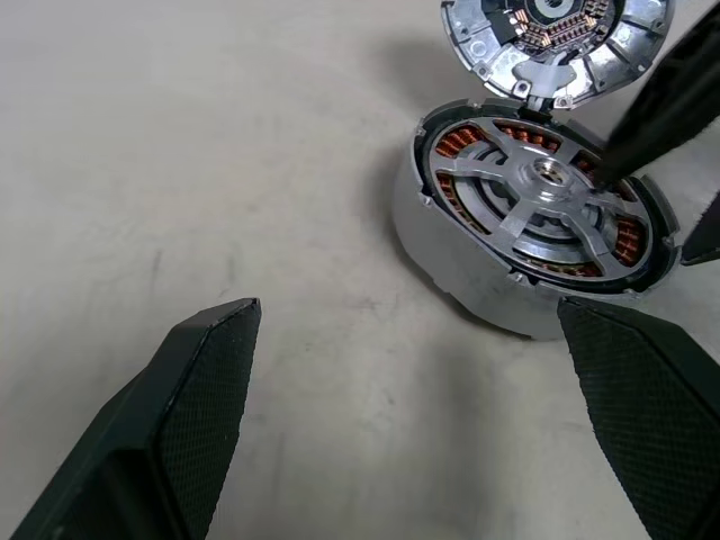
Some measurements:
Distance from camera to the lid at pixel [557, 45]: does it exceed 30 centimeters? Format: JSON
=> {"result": false}
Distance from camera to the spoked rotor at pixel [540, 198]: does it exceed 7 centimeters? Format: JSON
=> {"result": true}
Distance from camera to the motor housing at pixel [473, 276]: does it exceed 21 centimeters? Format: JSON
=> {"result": false}
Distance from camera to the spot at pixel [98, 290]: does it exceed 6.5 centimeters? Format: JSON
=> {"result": true}
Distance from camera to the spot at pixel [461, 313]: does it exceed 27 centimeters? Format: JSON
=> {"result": false}
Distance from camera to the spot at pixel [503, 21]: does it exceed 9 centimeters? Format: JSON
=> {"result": true}
